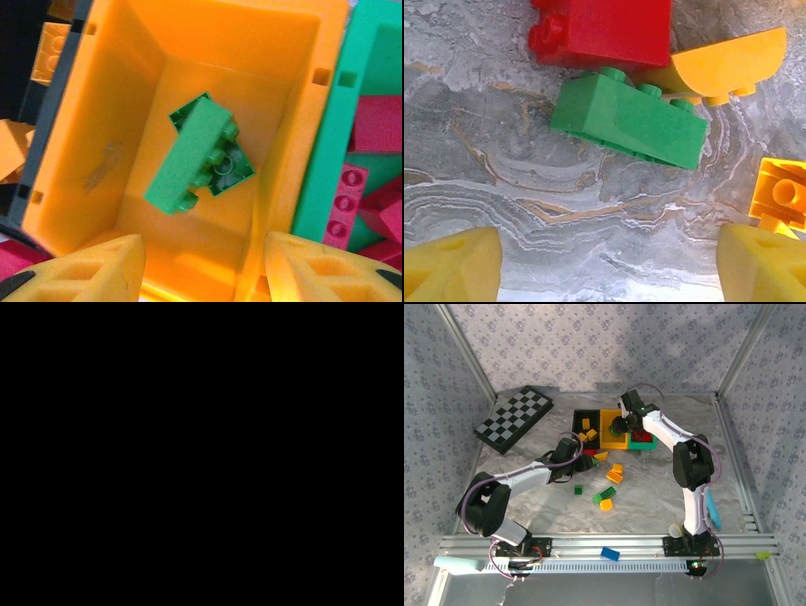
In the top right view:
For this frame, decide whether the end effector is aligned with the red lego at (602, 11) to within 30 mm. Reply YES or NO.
NO.
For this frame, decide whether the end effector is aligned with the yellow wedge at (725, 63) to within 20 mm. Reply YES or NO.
NO.
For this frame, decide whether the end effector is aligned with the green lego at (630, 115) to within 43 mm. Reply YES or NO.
YES.
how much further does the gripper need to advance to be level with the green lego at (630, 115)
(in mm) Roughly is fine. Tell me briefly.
Close to 41 mm.
